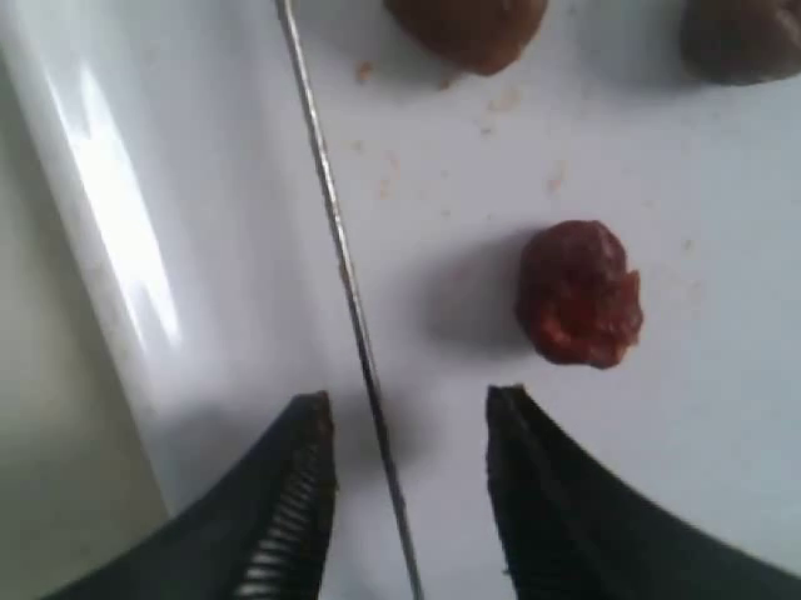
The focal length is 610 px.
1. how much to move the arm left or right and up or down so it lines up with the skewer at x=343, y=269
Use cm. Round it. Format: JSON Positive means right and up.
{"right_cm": -1, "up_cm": 3}
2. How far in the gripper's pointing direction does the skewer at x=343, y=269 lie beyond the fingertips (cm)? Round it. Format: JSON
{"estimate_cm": 2}
